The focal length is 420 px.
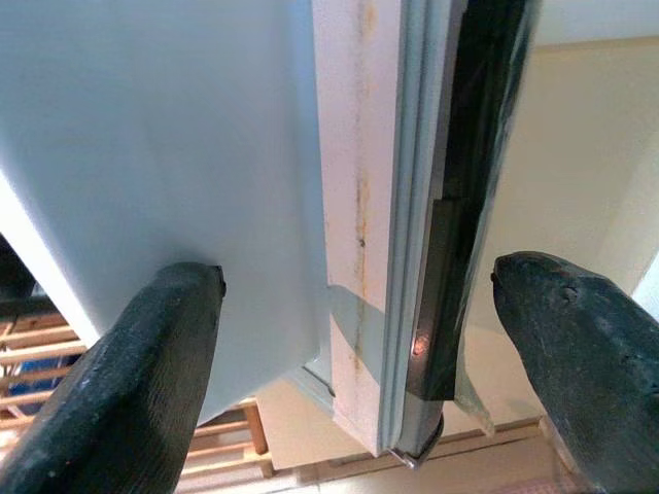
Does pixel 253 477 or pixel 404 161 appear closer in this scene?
pixel 404 161

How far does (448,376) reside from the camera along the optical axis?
0.424 feet

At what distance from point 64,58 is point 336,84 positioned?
4.8cm

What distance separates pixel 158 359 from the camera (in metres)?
0.062

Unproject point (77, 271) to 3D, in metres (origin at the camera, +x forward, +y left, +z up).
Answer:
(0.083, 0.050, -0.006)

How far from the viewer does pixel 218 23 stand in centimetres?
8.0

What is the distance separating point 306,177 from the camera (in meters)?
0.109

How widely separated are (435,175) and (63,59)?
0.072 metres

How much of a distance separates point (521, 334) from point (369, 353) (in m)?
0.044

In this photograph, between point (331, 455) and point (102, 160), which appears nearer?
point (102, 160)

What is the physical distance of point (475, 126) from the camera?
83 mm

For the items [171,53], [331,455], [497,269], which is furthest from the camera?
[331,455]

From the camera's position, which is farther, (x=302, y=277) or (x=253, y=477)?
(x=253, y=477)

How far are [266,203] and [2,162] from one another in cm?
5.3

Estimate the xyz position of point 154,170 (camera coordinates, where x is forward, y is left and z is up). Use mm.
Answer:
(84, 35, 15)

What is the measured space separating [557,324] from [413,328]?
4.5 centimetres

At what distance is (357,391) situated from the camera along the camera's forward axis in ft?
0.440

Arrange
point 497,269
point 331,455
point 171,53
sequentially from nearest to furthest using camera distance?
point 171,53 → point 497,269 → point 331,455

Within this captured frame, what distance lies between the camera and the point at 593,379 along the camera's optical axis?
66 millimetres

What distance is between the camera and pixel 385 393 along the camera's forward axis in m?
0.127

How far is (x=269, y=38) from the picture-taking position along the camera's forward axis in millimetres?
87

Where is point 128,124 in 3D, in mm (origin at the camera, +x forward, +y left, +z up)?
(77, 38, 22)
